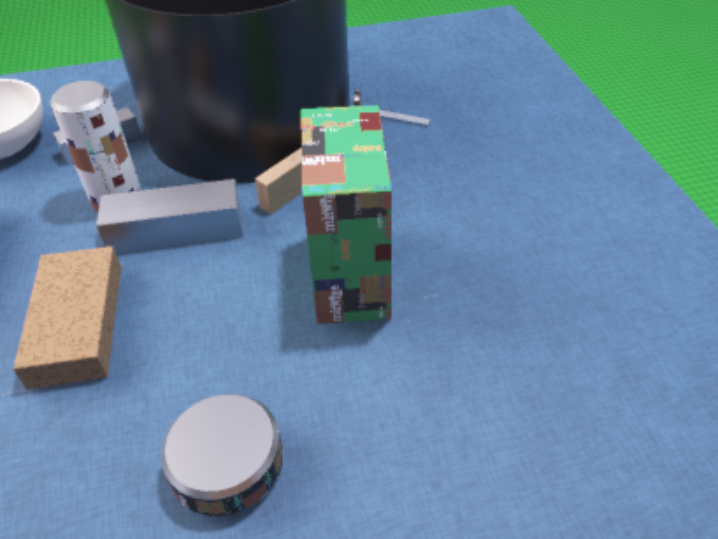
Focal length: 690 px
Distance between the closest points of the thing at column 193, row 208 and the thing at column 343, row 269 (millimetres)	72 mm
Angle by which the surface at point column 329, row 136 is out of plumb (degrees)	90 degrees
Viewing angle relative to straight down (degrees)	43 degrees
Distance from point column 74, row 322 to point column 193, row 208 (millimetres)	153 mm
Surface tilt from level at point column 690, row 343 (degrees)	0 degrees
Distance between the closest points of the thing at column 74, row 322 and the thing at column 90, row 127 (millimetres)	77 mm
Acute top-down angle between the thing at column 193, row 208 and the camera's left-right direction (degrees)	10 degrees
